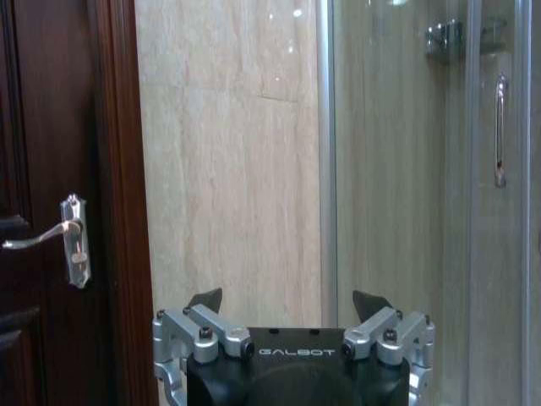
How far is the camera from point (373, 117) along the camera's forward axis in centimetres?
72.8

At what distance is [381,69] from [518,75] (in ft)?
0.908

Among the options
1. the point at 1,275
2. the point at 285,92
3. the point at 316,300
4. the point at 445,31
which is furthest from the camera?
the point at 316,300

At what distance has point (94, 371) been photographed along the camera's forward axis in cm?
60.6

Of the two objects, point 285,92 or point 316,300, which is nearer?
point 285,92

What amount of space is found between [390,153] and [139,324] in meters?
0.642

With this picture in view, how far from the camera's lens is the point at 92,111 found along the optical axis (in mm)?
584

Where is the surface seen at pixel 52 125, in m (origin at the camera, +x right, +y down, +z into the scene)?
(-0.443, -0.118, 0.548)

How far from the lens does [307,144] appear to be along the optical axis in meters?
0.792

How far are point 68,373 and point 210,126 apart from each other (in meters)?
0.498

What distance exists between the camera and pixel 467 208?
55.9 centimetres

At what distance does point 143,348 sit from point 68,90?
1.380 feet

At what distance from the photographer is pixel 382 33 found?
699mm

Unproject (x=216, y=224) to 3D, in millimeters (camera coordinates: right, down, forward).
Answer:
(-135, 35, 646)

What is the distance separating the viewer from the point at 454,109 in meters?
0.576

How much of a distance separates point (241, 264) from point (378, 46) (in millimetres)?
543

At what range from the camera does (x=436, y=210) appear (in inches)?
24.15

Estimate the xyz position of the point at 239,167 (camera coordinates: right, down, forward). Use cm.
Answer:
(-8.5, -6.9, 67.4)

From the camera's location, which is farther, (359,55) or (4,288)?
(359,55)

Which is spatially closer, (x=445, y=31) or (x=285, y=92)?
(x=445, y=31)

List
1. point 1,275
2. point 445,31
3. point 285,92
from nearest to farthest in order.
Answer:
point 1,275, point 445,31, point 285,92

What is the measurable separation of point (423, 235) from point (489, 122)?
0.706 ft

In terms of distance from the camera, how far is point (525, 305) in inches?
20.04
